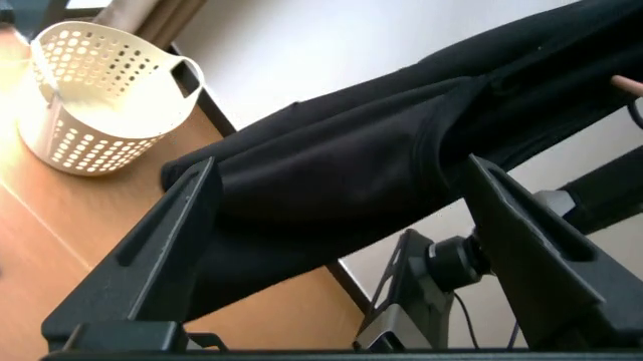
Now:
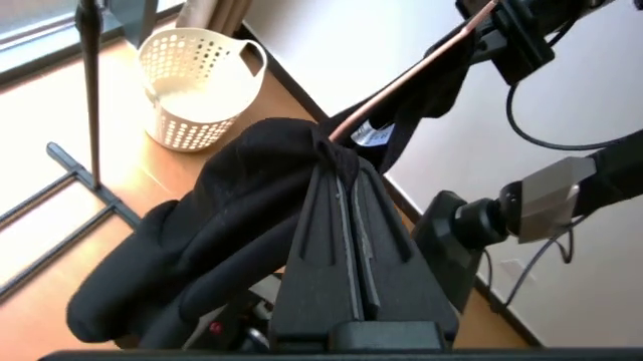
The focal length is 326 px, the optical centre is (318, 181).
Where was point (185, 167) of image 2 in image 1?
[74, 194]
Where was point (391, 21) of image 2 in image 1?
[332, 70]
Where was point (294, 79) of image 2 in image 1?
[223, 114]
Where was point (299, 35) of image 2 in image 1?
[235, 69]
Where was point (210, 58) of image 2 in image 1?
[132, 70]
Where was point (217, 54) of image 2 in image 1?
[142, 67]
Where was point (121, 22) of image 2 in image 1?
[12, 6]
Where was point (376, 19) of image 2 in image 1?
[317, 66]
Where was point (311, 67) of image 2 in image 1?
[244, 104]
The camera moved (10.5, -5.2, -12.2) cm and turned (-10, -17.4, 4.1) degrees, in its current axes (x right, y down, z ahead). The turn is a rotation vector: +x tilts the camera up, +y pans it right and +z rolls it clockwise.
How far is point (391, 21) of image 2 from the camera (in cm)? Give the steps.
In image 1: (332, 70)
Lens distortion: small
Corrected for the turn = (332, 70) rotated by (10, 17.4, -4.1) degrees = (430, -13)
Disparity in x = 430 - 391 = 39 px
Pixels from centre = 430 - 318 = 112 px
Depth = (focal length * move right - pixels from centre * move ahead) / disparity = (326 * 10.5 - 112 * (-12.2)) / 39 = (3423 - (-1366.4)) / 39 = 4789.4 / 39 = 122.8 cm
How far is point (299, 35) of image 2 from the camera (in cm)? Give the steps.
In image 1: (235, 69)
Lens distortion: small
Corrected for the turn = (235, 69) rotated by (10, 17.4, -4.1) degrees = (323, 9)
Disparity in y = 9 - 35 = -26 px
Pixels from centre = 9 - 181 = -172 px
Depth = (focal length * move down - pixels from centre * move ahead) / disparity = (326 * (-5.2) - (-172) * (-12.2)) / (-26) = (-1695.2 - 2098.4) / (-26) = -3793.6 / (-26) = 145.9 cm
